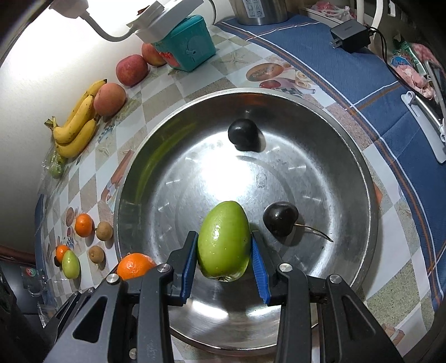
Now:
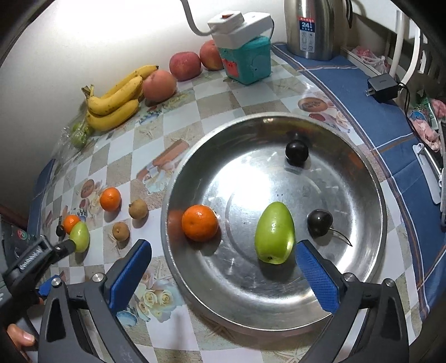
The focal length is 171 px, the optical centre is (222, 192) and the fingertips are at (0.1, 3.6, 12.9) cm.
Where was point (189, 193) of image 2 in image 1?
[137, 208]
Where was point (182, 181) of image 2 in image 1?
[126, 197]
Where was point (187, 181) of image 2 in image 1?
[132, 196]
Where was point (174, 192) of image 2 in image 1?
[121, 212]
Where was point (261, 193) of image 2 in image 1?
[211, 192]
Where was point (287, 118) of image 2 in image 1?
[225, 96]
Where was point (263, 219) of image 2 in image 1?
[205, 226]
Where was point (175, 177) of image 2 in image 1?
[119, 195]
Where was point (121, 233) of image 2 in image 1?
[96, 257]
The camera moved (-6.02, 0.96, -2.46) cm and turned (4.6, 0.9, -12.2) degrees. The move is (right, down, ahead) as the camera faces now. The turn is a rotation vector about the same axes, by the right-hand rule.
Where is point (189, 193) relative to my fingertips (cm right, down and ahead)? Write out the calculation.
In image 1: (137, 208)
Lens distortion: too large to triangulate
Estimated depth ≈ 19.0 cm
Right of the camera = (x − centre x) × depth ÷ focal length = (189 − 222) × 19.0 ÷ 171 = -3.7 cm
Down from the camera = (y − centre y) × depth ÷ focal length = (193 − 192) × 19.0 ÷ 171 = 0.1 cm
From the fingertips = (right, down, depth) − fingertips = (-3.7, 0.1, 19.0) − (0.1, 3.6, 12.9) = (-3.8, -3.5, 6.1) cm
Between the fingers? no
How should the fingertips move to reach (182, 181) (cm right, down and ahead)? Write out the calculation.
In image 1: (126, 197)
Lens distortion: too large to triangulate
Estimated depth ≈ 18.5 cm
Right of the camera = (x − centre x) × depth ÷ focal length = (182 − 222) × 18.5 ÷ 171 = -4.3 cm
Down from the camera = (y − centre y) × depth ÷ focal length = (181 − 192) × 18.5 ÷ 171 = -1.2 cm
From the fingertips = (right, down, depth) − fingertips = (-4.3, -1.2, 18.5) − (0.1, 3.6, 12.9) = (-4.4, -4.8, 5.6) cm
Between the fingers? no
